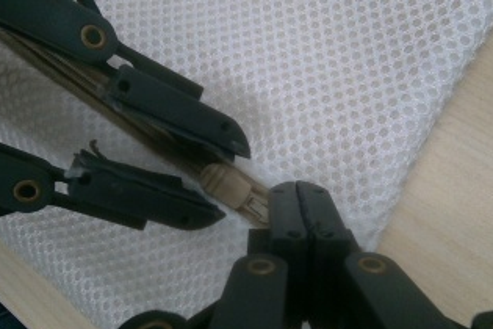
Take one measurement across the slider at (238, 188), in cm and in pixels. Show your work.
Real size ≈ 1.0 cm
Endpoints: (228, 205), (246, 175)
Size in pixels = sqrt((246 - 228)^2 + (205 - 175)^2) = 35 px
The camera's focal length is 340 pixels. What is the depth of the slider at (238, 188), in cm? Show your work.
Depth = focal length * real size / size in pixels = 340 * 1.0 / 35 = 9.7 cm
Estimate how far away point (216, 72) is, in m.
0.130
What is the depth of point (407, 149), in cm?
11.3
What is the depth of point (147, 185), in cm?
10.0
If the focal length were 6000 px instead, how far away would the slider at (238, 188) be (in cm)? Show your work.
Depth = focal length * real size / size in pixels = 6000 * 1.0 / 35 = 171.4 cm
